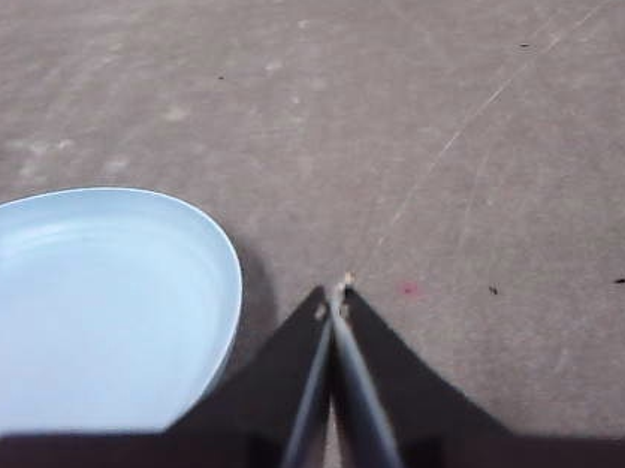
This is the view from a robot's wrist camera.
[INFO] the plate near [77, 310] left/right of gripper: left
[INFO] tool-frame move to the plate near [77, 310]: left 0.118 m, down 0.099 m, forward 0.153 m
